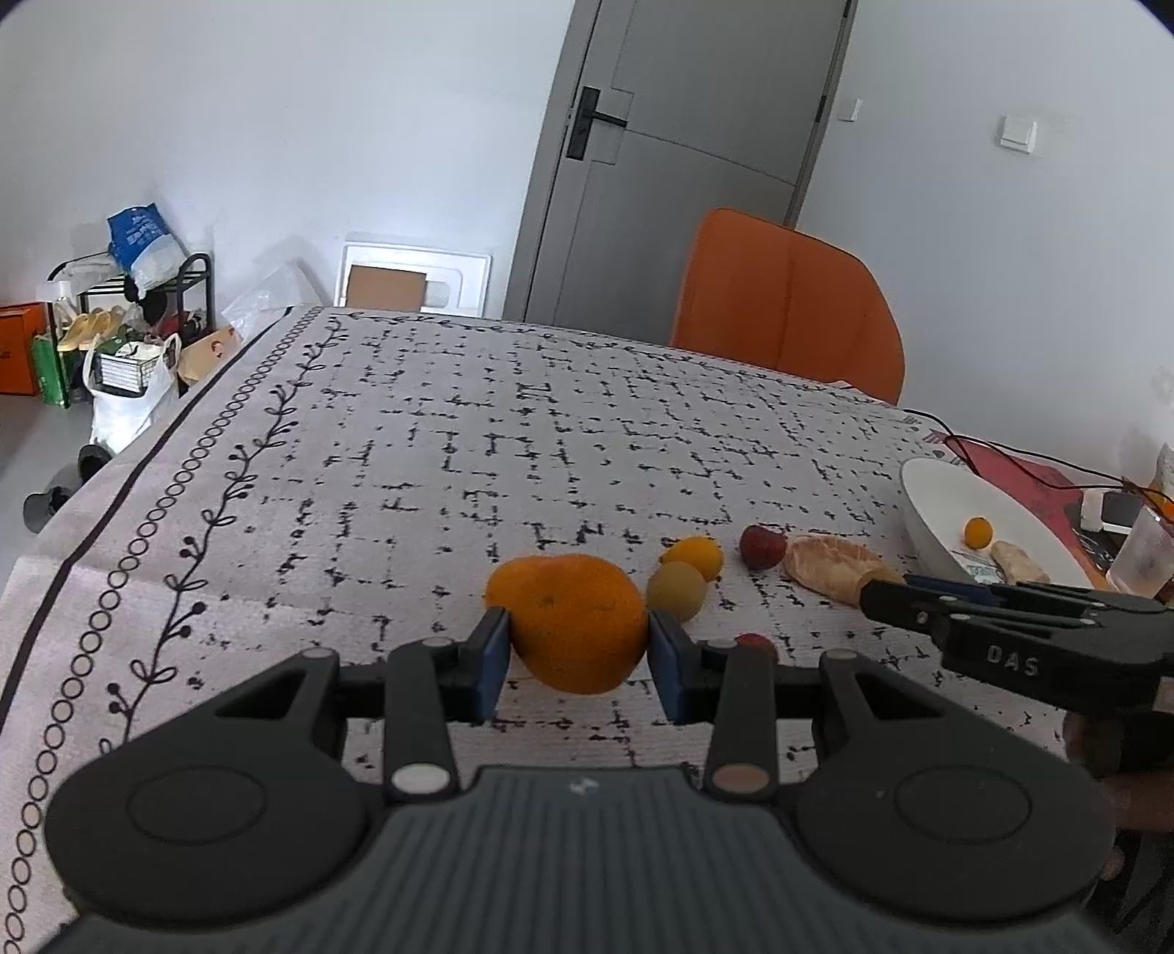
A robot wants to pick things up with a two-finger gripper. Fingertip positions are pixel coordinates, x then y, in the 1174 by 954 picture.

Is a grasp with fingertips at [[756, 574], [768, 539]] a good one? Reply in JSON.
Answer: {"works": true}

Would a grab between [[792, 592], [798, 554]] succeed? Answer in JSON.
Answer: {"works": false, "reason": "misses"}

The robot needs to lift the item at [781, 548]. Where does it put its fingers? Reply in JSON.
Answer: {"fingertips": [[714, 514], [803, 595]]}

